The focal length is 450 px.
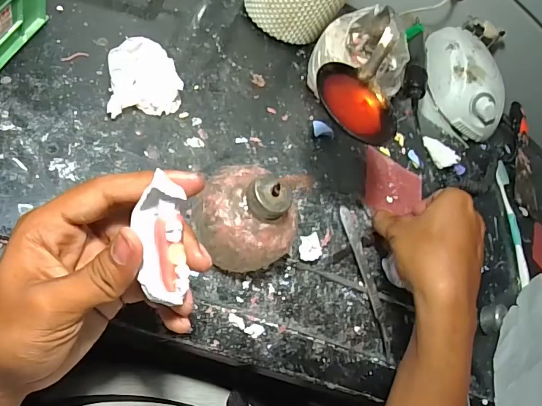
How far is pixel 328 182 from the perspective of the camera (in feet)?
1.39

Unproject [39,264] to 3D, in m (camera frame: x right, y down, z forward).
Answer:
(-0.115, 0.029, 0.202)

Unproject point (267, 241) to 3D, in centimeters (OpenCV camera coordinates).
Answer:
(-0.3, 2.7, 31.1)

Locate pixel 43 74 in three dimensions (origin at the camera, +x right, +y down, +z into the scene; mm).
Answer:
(-182, -120, 343)

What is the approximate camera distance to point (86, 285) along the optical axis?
200mm

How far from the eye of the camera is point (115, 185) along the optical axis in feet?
0.70

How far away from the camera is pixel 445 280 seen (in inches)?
12.07

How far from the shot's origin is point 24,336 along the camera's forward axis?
180 millimetres

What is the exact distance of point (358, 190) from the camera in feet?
1.43

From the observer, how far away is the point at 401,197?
18.15 inches

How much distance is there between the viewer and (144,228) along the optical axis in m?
0.21

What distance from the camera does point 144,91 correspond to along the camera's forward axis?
36.2cm
